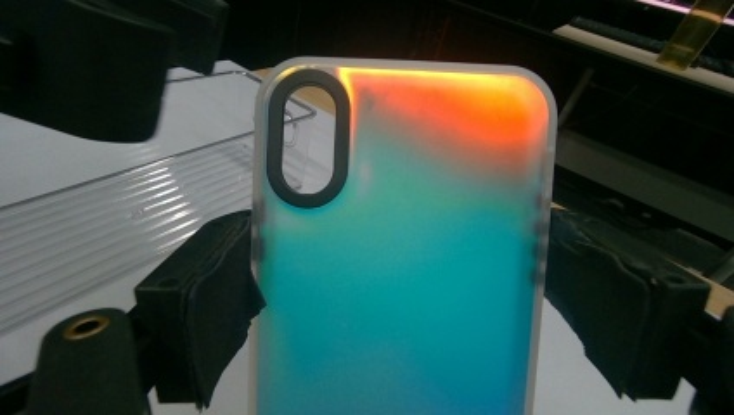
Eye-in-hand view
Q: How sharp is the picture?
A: It is somewhat soft and grainy, though the main shapes are clear.
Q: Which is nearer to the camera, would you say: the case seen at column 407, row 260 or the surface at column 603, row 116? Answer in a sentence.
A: Pretty sure it's the case seen at column 407, row 260.
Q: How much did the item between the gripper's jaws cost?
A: Can't tell from the photo.
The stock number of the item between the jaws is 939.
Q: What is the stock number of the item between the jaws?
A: Its stock number is 939.
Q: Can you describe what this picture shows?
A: A phone case colored blue, teal and orange, with a dark-rimmed oval camera opening, stands between black gripper jaws, with a clear ridged plastic item lying on a pale surface behind it.
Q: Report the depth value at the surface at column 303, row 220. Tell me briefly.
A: Approximately 8.1cm.
